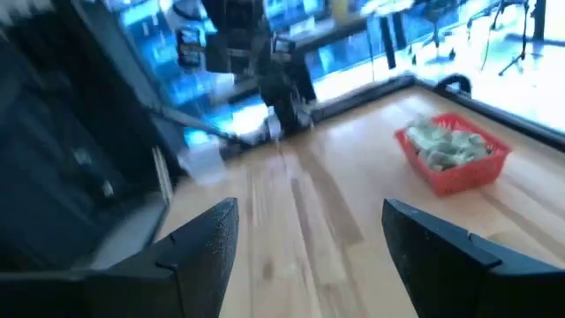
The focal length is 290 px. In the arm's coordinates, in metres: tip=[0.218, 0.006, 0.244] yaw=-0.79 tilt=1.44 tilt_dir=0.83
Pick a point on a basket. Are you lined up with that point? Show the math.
Basket: at (470, 176)
Where the gripper would land if lowered straight down: below the image
Offset right in the image ~ 0.185 m
Offset up in the image ~ 0.258 m
Image right, in the arm's axes = (cos(yaw), sin(yaw)) = (cos(-0.79), sin(-0.79)) = (0.704, -0.710)
Image up, in the arm's axes = (-sin(yaw), cos(yaw)) = (0.710, 0.704)
Move = offset right * image right + offset up * image up = 0.185 * (0.704, -0.710) + 0.258 * (0.710, 0.704) = (0.313, 0.050) m
Goal = tip + move = (0.218, 0.006) + (0.313, 0.050) = (0.531, 0.056) m
Length of the move = sqrt(0.313**2 + 0.050**2) = 0.317 m
Lined up (within 0.02 m)? 0.317 >= 0.02, so no
